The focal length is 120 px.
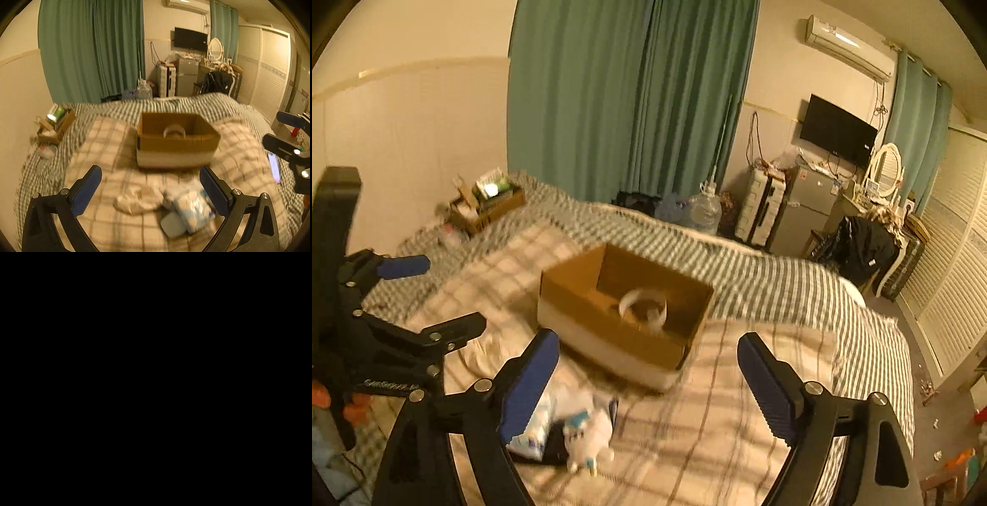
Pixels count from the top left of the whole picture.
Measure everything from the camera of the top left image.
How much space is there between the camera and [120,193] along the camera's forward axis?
22.2cm

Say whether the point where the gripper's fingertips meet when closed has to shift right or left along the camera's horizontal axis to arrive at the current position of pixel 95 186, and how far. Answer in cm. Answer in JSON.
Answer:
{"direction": "left", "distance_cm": 4.8}

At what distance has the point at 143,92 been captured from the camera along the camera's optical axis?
173.7 cm

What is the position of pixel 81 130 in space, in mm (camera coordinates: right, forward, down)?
(-261, 402, -7)

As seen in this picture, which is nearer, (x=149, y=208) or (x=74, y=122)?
(x=149, y=208)

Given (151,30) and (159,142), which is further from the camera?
(151,30)

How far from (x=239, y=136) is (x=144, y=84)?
1623 millimetres

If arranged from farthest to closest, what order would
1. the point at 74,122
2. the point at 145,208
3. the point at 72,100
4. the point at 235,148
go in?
the point at 72,100
the point at 74,122
the point at 235,148
the point at 145,208

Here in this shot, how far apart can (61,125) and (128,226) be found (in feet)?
1.713

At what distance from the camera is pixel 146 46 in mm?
1812

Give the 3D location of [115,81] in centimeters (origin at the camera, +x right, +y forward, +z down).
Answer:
(-70.3, 219.9, -103.1)

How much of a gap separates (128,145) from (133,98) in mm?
1705

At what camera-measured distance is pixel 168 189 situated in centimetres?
22.0

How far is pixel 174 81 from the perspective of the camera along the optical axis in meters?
1.891

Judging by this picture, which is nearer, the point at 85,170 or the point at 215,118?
the point at 85,170

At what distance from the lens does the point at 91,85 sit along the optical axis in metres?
1.623

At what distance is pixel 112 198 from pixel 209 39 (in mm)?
2891

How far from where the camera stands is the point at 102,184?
0.778ft

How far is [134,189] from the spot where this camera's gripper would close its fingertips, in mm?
116

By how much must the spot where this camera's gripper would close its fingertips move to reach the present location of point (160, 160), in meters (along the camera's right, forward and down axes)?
(0.026, 0.159, 0.033)

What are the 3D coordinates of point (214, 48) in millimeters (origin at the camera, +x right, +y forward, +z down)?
(1382, 1810, -1797)

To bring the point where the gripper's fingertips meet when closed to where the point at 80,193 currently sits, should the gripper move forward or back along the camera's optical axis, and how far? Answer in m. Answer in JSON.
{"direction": "back", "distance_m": 0.065}

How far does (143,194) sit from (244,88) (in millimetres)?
2996

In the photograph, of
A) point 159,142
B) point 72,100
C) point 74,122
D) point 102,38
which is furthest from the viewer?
point 102,38

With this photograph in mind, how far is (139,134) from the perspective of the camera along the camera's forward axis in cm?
26.9

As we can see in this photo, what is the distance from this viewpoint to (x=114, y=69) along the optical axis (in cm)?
203.8

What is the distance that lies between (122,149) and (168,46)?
90.39 inches
